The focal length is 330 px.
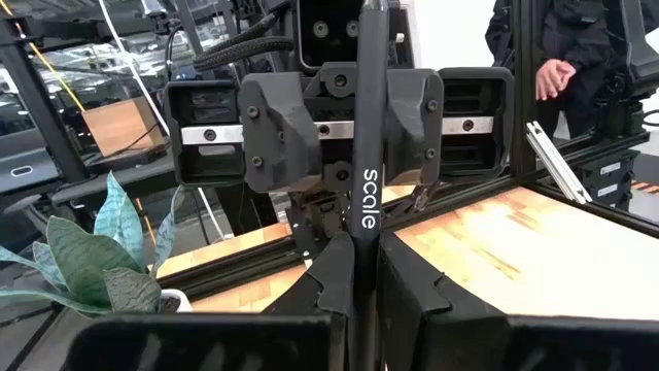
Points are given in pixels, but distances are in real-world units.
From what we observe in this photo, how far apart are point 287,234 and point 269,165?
0.44 meters

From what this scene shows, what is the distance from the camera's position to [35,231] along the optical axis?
7.471 feet

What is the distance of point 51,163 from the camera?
1349 millimetres

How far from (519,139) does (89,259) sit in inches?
24.34

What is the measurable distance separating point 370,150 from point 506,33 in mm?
527

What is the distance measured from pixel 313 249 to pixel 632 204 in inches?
25.75

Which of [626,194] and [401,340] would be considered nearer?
[401,340]

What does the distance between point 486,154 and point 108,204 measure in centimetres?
38.7

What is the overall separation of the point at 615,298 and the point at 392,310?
38.9 cm

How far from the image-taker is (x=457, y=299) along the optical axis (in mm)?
63

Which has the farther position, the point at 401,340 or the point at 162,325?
the point at 401,340

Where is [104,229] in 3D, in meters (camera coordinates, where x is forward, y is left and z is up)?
(0.353, 0.244, -0.043)

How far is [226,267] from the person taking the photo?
0.54 m

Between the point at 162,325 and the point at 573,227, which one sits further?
the point at 573,227

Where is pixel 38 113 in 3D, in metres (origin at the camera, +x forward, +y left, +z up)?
(0.752, 0.671, 0.171)

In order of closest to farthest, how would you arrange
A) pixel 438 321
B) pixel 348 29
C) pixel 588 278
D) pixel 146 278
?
pixel 438 321, pixel 348 29, pixel 146 278, pixel 588 278

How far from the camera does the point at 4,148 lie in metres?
1.39

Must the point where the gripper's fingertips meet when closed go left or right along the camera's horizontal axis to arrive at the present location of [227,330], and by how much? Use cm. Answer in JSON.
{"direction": "left", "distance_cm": 2.1}

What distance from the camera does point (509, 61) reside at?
1.699 ft

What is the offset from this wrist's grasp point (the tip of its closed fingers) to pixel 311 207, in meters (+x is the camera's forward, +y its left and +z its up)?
(0.417, 0.043, -0.011)

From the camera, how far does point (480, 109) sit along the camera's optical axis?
7.48 inches

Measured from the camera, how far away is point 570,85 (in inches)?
26.09

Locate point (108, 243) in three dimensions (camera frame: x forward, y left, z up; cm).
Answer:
(28.0, 19.0, -4.7)

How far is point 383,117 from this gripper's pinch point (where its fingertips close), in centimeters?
4.2

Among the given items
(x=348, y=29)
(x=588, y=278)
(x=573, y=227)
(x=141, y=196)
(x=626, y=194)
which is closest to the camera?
(x=348, y=29)

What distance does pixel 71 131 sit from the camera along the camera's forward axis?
81.7 cm

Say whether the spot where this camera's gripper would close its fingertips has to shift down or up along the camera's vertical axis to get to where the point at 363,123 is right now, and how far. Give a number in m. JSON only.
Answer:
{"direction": "up", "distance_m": 0.039}
